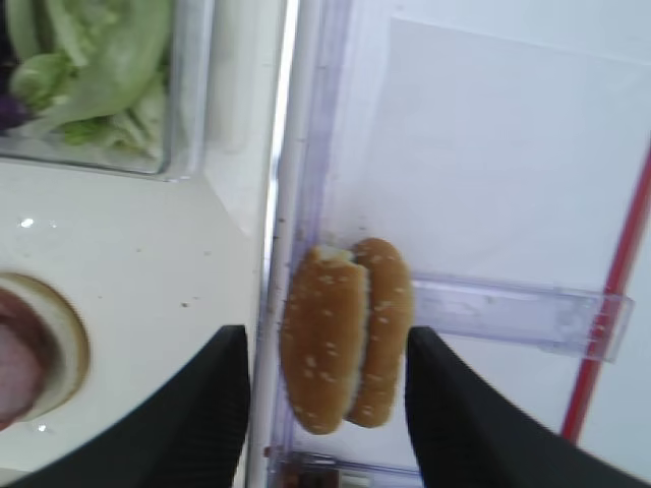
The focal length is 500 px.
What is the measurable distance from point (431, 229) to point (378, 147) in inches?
2.04

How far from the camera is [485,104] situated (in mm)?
245

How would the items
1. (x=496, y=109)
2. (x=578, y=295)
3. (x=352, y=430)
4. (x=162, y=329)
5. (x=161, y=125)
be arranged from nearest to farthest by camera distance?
(x=352, y=430)
(x=161, y=125)
(x=496, y=109)
(x=578, y=295)
(x=162, y=329)

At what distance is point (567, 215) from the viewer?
25.7cm

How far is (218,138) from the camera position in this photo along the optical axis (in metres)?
0.257

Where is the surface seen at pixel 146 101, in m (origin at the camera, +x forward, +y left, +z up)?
(0.217, 0.079, 0.055)

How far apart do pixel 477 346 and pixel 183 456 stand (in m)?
0.232

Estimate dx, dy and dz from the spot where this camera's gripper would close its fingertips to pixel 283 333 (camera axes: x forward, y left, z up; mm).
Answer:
(91, 19, -12)

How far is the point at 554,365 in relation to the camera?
0.282m

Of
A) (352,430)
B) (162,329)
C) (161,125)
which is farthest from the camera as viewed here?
(162,329)

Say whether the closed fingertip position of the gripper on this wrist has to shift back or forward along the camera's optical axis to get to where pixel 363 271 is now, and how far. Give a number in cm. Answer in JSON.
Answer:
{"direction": "forward", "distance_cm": 7.9}

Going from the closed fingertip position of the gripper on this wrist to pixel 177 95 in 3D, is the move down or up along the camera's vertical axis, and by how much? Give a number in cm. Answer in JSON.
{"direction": "up", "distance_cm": 9.1}

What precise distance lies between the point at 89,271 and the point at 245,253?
91 millimetres

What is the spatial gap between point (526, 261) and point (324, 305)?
13.1 centimetres

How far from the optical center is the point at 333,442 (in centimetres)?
30.2

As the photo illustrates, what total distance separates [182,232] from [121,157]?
0.052 metres

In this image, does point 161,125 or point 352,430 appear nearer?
point 352,430

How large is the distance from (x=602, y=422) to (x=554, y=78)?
0.198 metres

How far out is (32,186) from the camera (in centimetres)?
27.2

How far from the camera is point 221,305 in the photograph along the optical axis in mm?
284

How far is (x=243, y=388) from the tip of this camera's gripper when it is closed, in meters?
0.021

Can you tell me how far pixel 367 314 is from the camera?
20.0 cm

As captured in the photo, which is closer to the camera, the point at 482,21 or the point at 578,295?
the point at 482,21

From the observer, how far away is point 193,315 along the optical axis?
28.7 cm

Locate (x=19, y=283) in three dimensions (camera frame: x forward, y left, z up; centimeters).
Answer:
(27.9, 17.2, -3.0)

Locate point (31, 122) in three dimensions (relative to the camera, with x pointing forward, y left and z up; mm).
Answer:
(225, 134, 48)

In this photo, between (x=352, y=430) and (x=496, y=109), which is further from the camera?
(x=496, y=109)
